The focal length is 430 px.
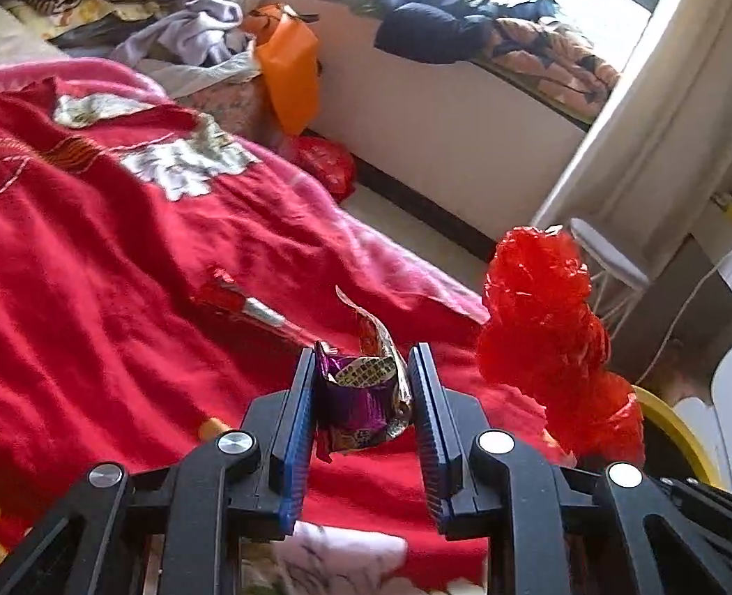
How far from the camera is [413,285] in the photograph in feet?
1.337

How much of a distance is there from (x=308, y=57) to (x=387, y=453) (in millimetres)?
1432

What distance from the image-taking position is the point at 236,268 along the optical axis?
316 millimetres

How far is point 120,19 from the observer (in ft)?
3.642

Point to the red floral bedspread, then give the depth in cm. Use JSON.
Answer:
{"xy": [10, 250], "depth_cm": 22.5}

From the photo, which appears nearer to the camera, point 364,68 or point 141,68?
point 141,68

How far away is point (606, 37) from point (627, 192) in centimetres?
85.2

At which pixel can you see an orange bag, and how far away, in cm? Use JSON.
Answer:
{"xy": [288, 61], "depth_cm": 127.5}

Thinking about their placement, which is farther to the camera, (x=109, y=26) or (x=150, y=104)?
(x=109, y=26)

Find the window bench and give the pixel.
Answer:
(464,124)

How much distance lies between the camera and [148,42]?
1.077 metres

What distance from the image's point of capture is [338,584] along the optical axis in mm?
187

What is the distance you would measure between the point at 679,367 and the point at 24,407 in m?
1.467

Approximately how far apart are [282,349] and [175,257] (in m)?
0.102

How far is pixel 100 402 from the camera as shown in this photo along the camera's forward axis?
196 millimetres

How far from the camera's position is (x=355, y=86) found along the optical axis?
5.026ft

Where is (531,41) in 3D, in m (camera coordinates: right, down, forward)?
(0.585, -0.875, 1.219)

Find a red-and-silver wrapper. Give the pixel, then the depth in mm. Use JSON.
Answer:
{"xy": [247, 305], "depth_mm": 281}

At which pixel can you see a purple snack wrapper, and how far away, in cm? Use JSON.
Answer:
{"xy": [359, 400], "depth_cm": 10.3}

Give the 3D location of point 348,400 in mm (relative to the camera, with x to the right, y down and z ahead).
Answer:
(-4, 25, 103)

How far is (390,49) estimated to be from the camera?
1.392 m

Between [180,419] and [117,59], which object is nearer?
[180,419]
